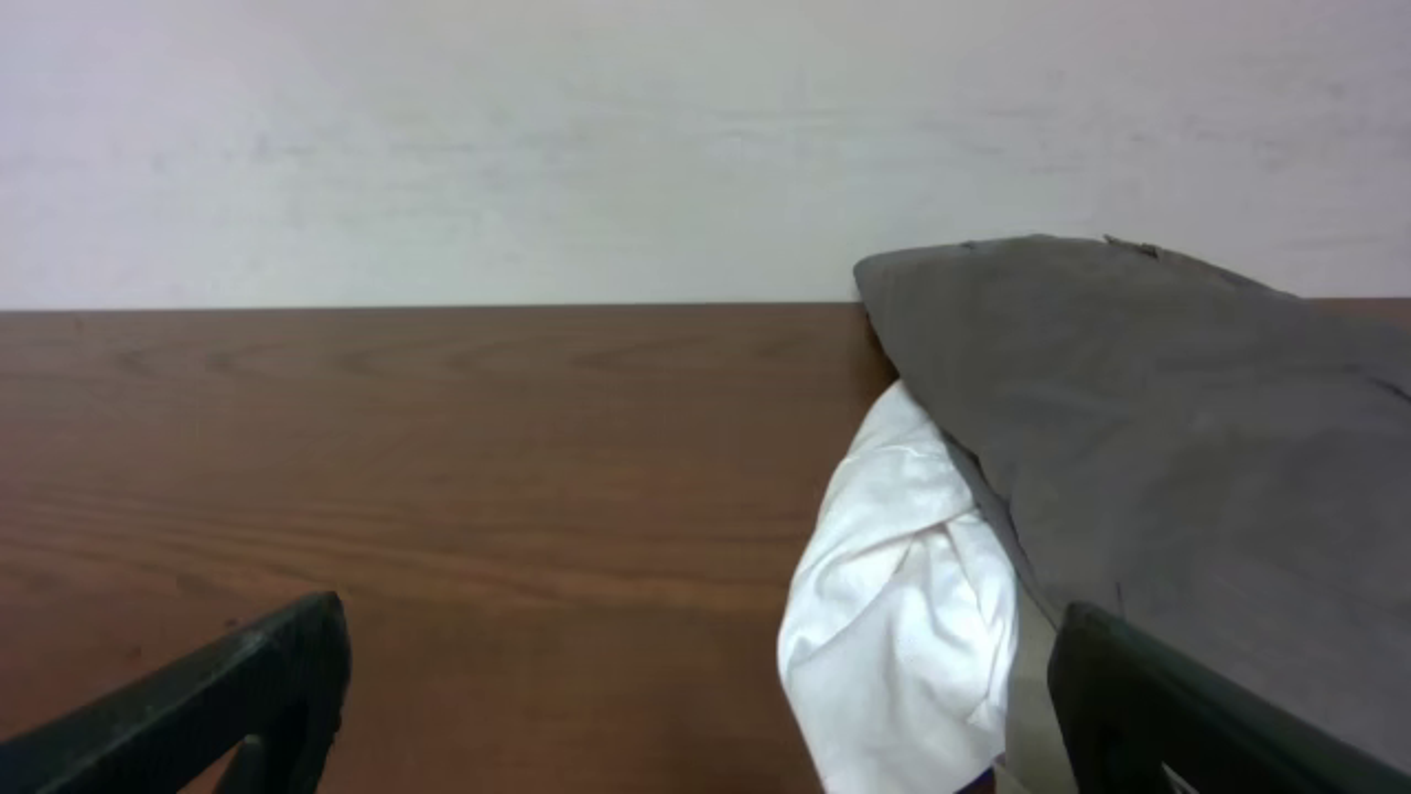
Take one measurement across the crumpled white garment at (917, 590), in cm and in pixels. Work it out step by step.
Real size ≈ 9.2 cm
Endpoints: (792, 585), (1019, 595)
Size in pixels = sqrt((1019 - 792)^2 + (595 - 585)^2) = 227 px
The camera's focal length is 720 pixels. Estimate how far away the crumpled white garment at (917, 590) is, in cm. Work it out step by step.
Depth = focal length * real size / size in pixels = 720 * 9.2 / 227 = 29.2 cm
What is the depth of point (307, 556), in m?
0.368
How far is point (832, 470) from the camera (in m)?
0.408
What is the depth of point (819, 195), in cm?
57.0
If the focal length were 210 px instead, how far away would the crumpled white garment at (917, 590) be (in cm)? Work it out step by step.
Depth = focal length * real size / size in pixels = 210 * 9.2 / 227 = 8.5 cm
